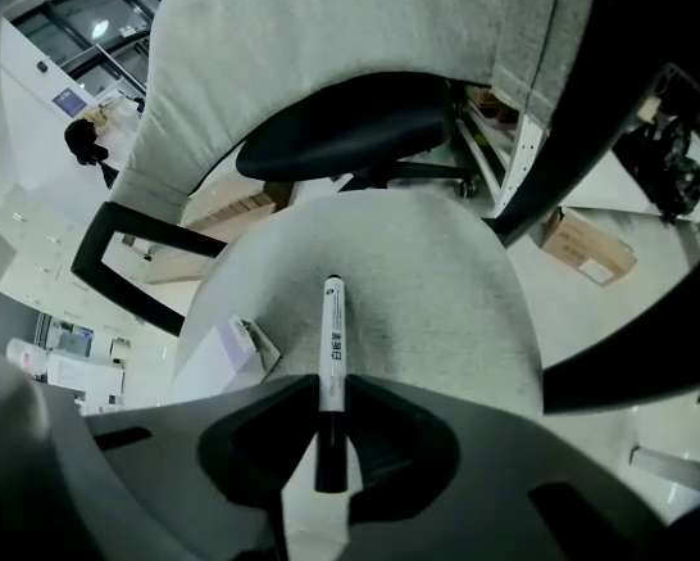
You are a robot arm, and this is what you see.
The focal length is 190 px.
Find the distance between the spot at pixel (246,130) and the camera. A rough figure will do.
About 0.21 meters
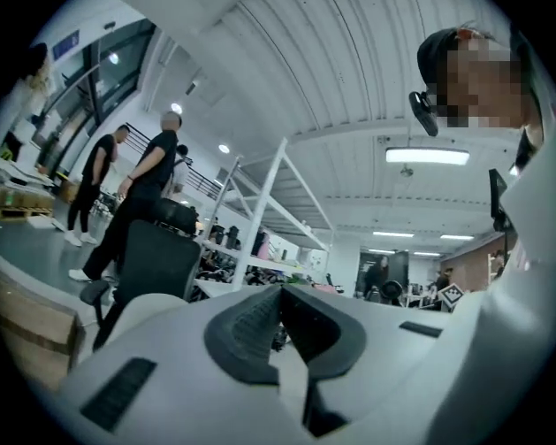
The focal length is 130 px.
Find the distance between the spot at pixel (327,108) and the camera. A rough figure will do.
About 1.28 meters
